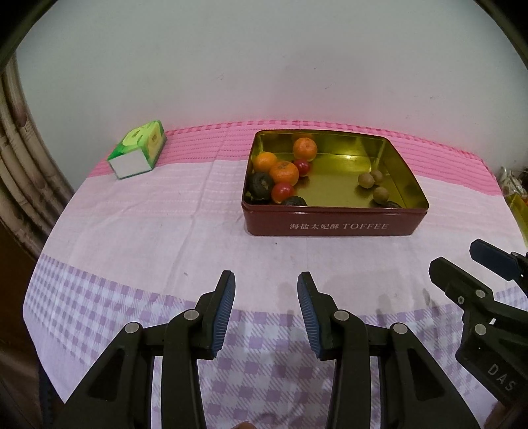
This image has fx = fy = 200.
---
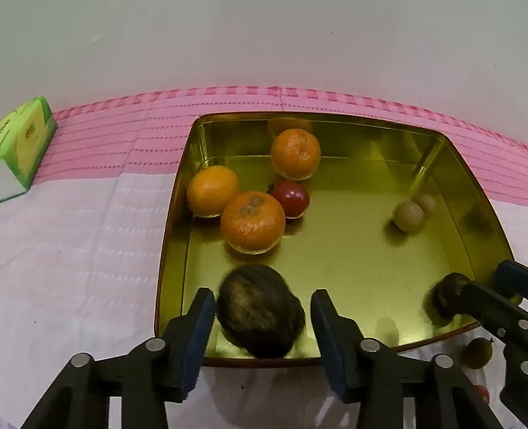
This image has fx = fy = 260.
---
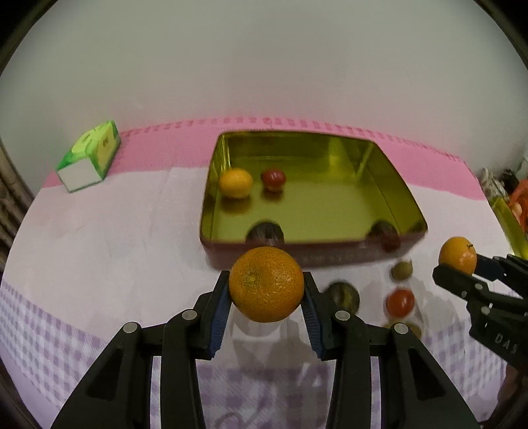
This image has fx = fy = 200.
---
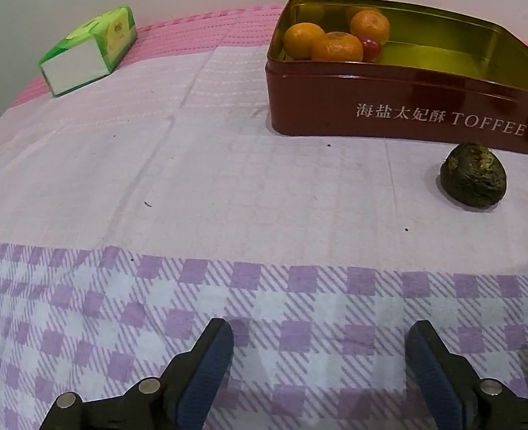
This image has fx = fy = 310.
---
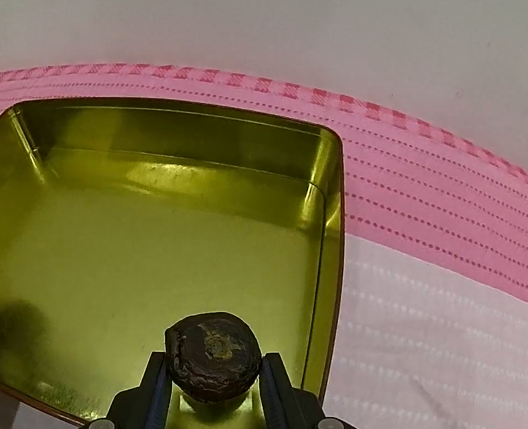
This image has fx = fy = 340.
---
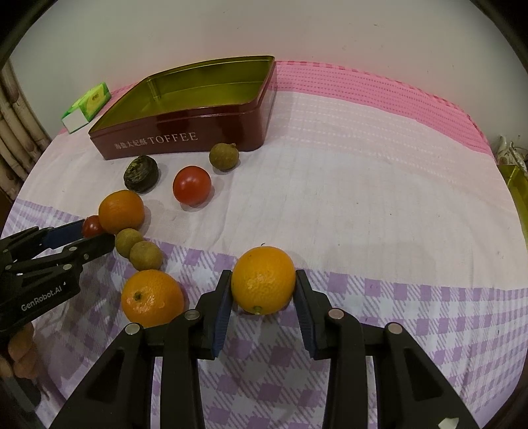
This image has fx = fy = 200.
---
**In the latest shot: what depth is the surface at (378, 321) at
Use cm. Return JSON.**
{"result_cm": 11}

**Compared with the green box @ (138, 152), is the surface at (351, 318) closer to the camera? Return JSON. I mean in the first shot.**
{"result": true}

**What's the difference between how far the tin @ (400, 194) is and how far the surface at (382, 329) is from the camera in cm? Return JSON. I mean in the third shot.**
{"result_cm": 15}

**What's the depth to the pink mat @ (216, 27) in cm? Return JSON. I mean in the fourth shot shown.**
{"result_cm": 36}

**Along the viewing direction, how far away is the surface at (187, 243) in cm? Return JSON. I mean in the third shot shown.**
{"result_cm": 21}

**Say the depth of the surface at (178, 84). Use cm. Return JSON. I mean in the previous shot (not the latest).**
{"result_cm": 30}

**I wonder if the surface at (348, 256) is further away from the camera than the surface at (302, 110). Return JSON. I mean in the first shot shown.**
{"result": false}

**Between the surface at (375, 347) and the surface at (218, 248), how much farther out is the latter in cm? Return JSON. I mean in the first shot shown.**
{"result_cm": 18}

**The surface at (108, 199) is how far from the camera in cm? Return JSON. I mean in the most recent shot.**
{"result_cm": 13}

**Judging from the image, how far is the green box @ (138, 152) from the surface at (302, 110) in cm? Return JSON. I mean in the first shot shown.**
{"result_cm": 36}

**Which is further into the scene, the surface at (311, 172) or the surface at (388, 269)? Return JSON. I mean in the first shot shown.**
{"result": "surface at (311, 172)"}

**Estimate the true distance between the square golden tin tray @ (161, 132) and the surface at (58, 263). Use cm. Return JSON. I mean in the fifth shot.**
{"result_cm": 11}

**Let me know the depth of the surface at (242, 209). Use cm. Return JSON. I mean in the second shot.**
{"result_cm": 16}

